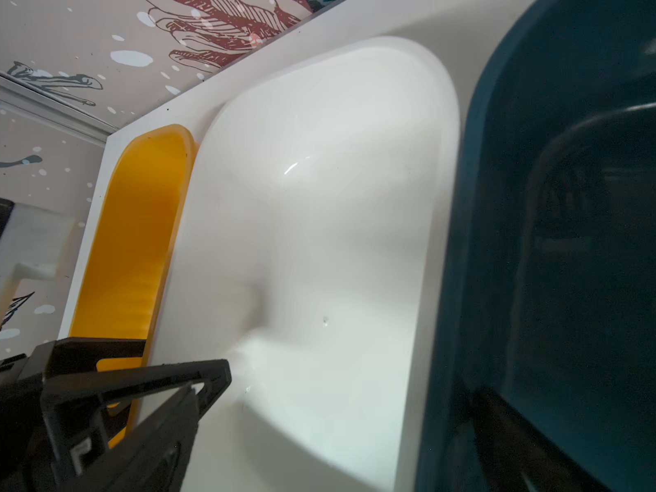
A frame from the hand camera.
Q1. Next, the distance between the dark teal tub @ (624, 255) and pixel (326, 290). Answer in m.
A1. 0.138 metres

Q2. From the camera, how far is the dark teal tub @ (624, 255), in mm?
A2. 101 millimetres

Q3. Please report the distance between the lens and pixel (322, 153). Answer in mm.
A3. 192 millimetres

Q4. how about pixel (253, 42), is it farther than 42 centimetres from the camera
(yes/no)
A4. no

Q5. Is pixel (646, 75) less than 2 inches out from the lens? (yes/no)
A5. no

